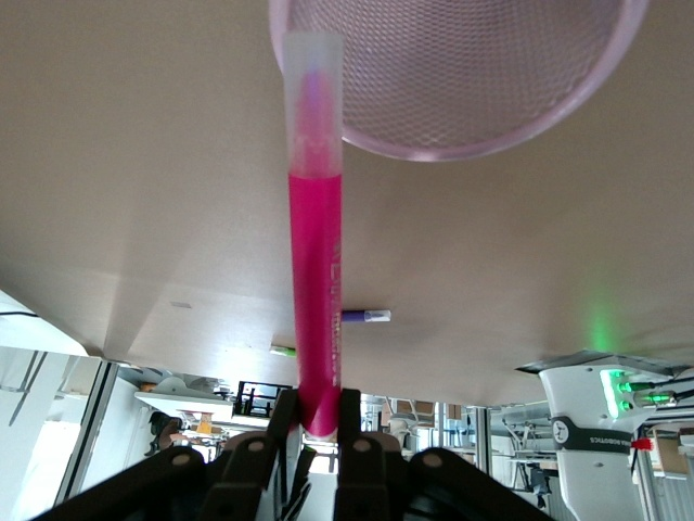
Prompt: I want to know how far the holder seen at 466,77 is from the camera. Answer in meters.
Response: 0.140 m

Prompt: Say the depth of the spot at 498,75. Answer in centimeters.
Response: 13.4 cm

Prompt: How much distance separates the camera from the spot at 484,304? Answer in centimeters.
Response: 53.1 cm

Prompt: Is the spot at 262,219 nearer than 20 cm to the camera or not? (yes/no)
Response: no

